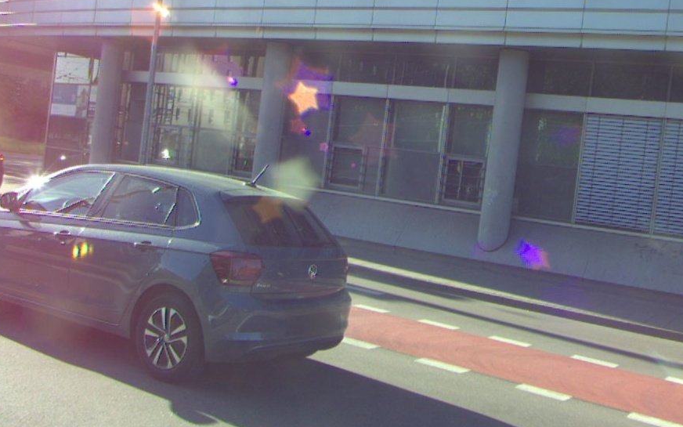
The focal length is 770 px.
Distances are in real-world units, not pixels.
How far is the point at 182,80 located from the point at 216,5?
2840 mm

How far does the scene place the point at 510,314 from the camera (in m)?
11.5

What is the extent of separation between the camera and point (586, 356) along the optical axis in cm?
877

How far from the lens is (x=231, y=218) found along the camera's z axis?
18.1ft

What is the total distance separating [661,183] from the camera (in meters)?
14.4

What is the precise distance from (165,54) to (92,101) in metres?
4.63

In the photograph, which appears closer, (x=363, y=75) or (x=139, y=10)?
(x=363, y=75)

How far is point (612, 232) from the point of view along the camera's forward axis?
582 inches

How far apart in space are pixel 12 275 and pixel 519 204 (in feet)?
37.6

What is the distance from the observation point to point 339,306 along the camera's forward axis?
5957 millimetres

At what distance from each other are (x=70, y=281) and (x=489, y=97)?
38.3 ft

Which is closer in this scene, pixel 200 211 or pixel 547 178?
pixel 200 211

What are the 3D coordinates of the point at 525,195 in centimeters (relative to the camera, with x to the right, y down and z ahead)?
(385, -36, 1589)

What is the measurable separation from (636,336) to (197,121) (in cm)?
1355

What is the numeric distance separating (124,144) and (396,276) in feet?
39.6

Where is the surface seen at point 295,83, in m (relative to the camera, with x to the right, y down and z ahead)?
(-1.10, -3.03, 18.77)

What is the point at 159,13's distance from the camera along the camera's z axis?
19.3 m

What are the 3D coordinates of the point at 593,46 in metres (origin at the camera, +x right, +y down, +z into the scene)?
(4.68, -2.97, 14.04)

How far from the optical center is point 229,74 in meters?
20.3

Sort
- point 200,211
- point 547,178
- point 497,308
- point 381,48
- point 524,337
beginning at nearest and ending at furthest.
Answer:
point 200,211, point 524,337, point 497,308, point 547,178, point 381,48

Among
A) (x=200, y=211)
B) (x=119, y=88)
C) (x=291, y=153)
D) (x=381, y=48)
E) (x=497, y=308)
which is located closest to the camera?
(x=200, y=211)

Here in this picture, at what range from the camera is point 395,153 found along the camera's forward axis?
57.8 ft
